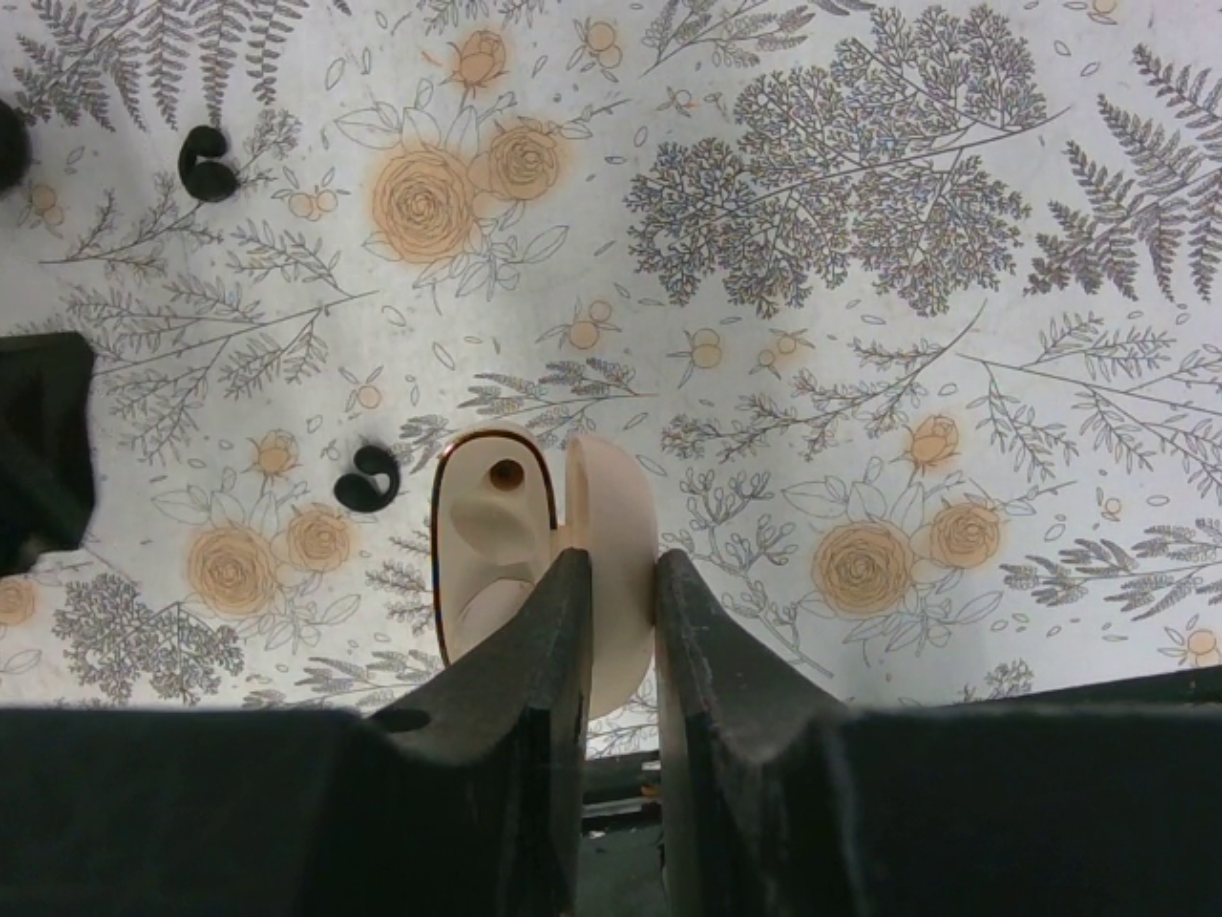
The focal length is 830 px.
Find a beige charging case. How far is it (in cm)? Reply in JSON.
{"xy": [499, 535], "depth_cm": 15.5}
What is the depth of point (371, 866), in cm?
3.6
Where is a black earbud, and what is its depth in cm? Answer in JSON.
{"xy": [207, 176], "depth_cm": 30.8}
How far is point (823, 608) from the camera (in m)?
0.33
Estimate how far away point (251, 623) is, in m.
0.35
